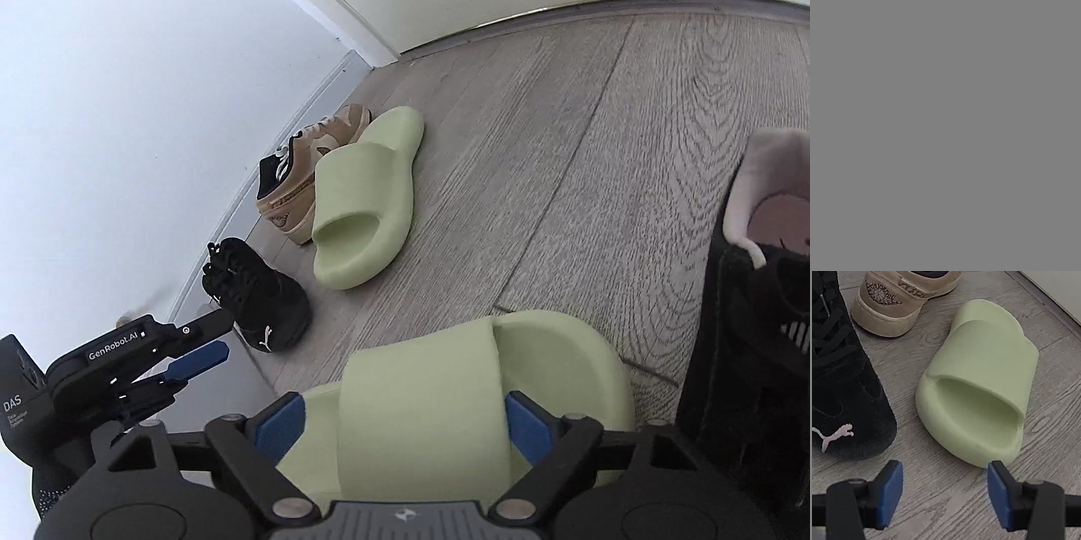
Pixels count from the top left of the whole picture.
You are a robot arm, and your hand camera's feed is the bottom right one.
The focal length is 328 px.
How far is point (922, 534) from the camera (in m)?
0.23
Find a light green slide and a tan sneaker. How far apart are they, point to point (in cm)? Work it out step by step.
Light green slide: pixel (979, 384), depth ≈ 27.5 cm
Tan sneaker: pixel (904, 288), depth ≈ 30.0 cm
Gap in the image plane ≈ 11.4 cm
Depth gap = 30.0 - 27.5 = 2.5 cm
Distance = √(gap in the image plane² + depth gap²) = √(11.4² + 2.5²) = 11.7 cm
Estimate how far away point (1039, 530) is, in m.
0.07
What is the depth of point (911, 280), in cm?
30.0
